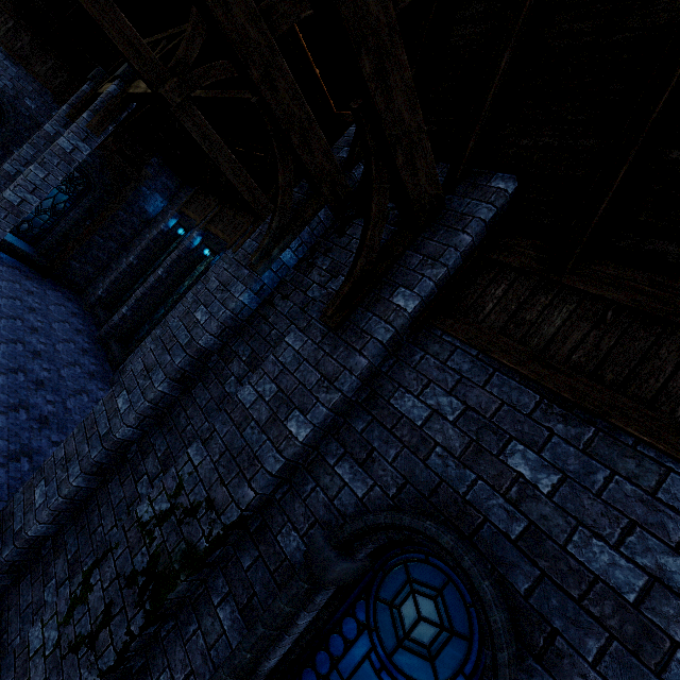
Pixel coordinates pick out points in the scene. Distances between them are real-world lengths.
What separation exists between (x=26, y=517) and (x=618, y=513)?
600 cm

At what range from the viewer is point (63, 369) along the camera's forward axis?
31.8 ft

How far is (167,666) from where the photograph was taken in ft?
9.23

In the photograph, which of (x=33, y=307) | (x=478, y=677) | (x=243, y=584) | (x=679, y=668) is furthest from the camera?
(x=33, y=307)

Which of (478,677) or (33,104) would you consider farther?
(33,104)

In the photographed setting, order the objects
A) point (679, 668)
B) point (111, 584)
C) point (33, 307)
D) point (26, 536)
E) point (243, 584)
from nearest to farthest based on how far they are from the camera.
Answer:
point (679, 668), point (243, 584), point (111, 584), point (26, 536), point (33, 307)

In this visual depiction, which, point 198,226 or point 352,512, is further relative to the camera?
point 198,226

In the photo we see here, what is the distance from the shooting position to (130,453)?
4285 millimetres

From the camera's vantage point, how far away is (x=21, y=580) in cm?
409

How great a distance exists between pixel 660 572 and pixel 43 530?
5.88 m

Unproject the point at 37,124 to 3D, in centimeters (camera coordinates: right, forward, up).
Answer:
(-1101, 1238, 784)

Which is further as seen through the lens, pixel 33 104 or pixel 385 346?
pixel 33 104

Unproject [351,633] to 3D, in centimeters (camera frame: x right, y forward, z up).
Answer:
(9, 272, -235)

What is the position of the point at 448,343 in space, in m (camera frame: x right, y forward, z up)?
(0.97, 3.02, -0.03)

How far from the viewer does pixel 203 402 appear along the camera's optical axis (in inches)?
162

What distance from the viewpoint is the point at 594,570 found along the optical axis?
1961mm

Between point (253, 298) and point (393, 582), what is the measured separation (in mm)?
3387

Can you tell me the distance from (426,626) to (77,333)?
46.5 ft

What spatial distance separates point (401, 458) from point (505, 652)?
1239mm

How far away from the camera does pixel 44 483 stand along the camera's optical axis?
170 inches

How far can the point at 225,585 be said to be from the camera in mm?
2908

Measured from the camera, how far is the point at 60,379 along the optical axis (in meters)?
9.15

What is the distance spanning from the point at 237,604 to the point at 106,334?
12907mm
